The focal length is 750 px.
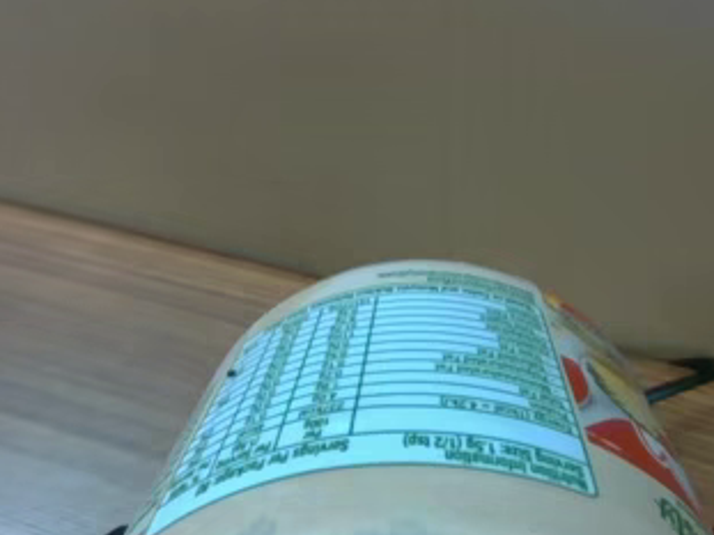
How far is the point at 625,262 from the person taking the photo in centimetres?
25.1

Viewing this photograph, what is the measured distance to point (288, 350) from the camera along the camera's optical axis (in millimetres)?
82

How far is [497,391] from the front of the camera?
0.068 meters

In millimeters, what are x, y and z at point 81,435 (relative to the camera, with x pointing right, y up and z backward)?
(-104, -64, -292)

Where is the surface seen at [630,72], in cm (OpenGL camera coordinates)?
(7.3, 5.2, -19.4)

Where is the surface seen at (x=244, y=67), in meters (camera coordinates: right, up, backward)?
(-0.036, 0.065, -0.248)

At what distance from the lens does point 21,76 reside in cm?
29.7

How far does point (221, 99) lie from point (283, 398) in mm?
208

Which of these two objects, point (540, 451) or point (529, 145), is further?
point (529, 145)

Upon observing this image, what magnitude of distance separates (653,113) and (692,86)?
14 mm

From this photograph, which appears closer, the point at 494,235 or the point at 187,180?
the point at 494,235

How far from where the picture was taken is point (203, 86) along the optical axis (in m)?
0.263

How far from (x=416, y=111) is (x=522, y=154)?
36mm

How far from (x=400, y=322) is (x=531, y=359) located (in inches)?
0.57

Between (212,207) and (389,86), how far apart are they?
116 mm

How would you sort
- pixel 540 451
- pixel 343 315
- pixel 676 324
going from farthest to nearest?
pixel 676 324, pixel 343 315, pixel 540 451

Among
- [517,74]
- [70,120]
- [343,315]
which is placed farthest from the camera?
[70,120]

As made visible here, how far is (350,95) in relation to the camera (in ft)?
0.789

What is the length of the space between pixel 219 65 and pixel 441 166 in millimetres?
81

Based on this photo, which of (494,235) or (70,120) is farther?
(70,120)

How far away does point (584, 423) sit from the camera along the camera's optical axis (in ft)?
0.222

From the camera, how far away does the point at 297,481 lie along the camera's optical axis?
0.061m

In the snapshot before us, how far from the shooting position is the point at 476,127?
9.06 inches
